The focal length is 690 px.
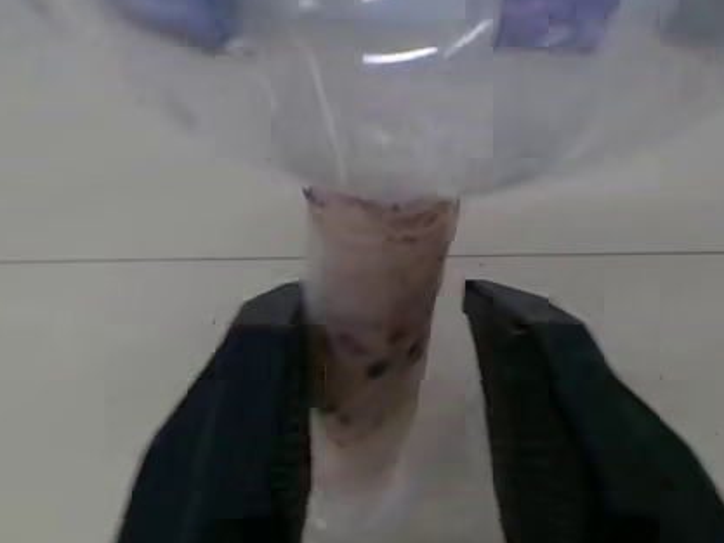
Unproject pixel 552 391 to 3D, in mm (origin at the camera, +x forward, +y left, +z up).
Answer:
(72, -19, -12)

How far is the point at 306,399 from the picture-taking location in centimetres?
8.6

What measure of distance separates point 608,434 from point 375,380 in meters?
0.028

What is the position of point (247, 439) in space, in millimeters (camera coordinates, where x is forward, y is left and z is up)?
(65, 11, -16)

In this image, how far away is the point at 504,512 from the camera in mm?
89

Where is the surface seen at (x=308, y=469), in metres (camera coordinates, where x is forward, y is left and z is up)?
(0.088, 0.007, -0.025)

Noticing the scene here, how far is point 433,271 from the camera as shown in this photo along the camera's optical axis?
0.259ft

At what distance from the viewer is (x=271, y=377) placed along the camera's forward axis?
73 mm

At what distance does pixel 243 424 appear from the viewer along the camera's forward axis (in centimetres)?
6.7

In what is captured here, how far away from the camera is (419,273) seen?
7.8cm

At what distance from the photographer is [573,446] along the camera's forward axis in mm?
66

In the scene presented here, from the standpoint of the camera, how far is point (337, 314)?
0.079 m

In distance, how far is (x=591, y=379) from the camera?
7.2 cm
